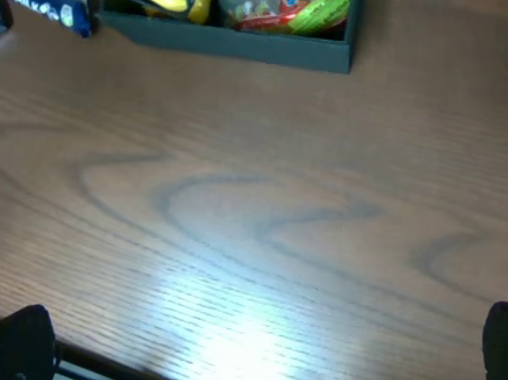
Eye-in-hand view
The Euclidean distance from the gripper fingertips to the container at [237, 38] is 28.6cm.
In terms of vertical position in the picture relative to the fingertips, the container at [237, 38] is further up.
